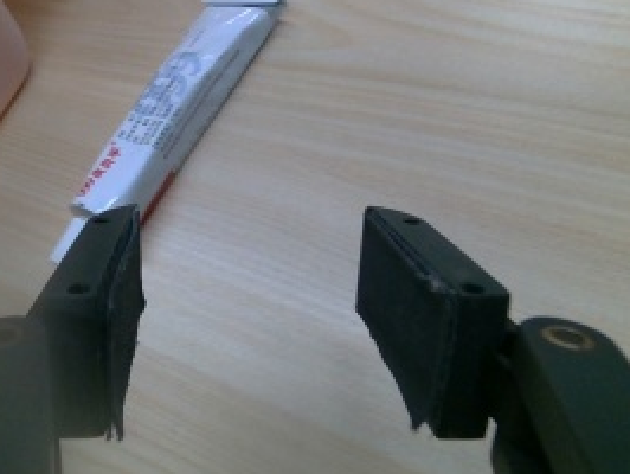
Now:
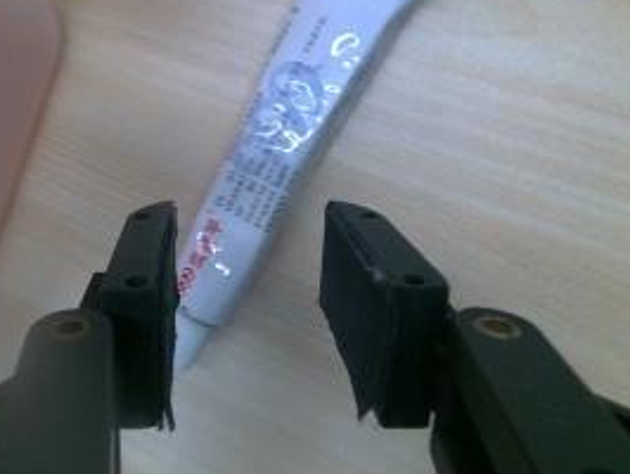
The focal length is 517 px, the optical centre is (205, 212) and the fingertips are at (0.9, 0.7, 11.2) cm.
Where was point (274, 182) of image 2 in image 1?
[162, 115]
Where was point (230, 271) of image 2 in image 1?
[124, 179]
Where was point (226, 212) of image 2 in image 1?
[125, 142]
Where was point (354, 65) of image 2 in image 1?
[223, 51]
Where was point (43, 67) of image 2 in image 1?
[13, 78]
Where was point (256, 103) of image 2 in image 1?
[155, 77]
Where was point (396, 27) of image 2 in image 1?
[255, 41]
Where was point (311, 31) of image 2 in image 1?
[194, 37]
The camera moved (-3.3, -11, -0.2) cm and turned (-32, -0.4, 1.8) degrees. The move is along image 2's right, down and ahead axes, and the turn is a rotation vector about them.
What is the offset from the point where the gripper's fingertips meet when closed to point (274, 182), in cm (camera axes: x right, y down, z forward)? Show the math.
In image 1: (162, 115)
Lens distortion: small
Corrected for the turn = (162, 115) rotated by (32, 0.4, -1.8) degrees = (142, -261)
Disparity in y = -261 - 182 = -443 px
Pixels from centre = -261 - 212 = -473 px
Depth = (focal length * move down - pixels from centre * move ahead) / disparity = (517 * (-11) - (-473) * (-0.2)) / (-443) = (-5687 - 94.6) / (-443) = -5781.6 / (-443) = 13.1 cm
Right of the camera = (x - centre x) * depth / focal length = (274 - 205) * 13.1 / 517 = 1.7 cm
Down from the camera = (y - centre y) * depth / focal length = (182 - 212) * 13.1 / 517 = -0.8 cm
From the fingertips = (right, down, depth) - fingertips = (1.7, -0.8, 13.1) - (0.9, 0.7, 11.2) = (0.8, -1.5, 1.9) cm
Between the fingers? no
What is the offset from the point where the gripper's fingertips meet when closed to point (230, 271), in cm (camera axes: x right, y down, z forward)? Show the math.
In image 1: (124, 179)
Lens distortion: small
Corrected for the turn = (124, 179) rotated by (32, 0.4, -1.8) degrees = (103, -155)
Disparity in y = -155 - 271 = -426 px
Pixels from centre = -155 - 212 = -367 px
Depth = (focal length * move down - pixels from centre * move ahead) / disparity = (517 * (-11) - (-367) * (-0.2)) / (-426) = (-5687 - 73.4) / (-426) = -5760.4 / (-426) = 13.5 cm
Right of the camera = (x - centre x) * depth / focal length = (230 - 205) * 13.5 / 517 = 0.7 cm
Down from the camera = (y - centre y) * depth / focal length = (271 - 212) * 13.5 / 517 = 1.5 cm
From the fingertips = (right, down, depth) - fingertips = (0.7, 1.5, 13.5) - (0.9, 0.7, 11.2) = (-0.2, 0.8, 2.3) cm
Between the fingers? no
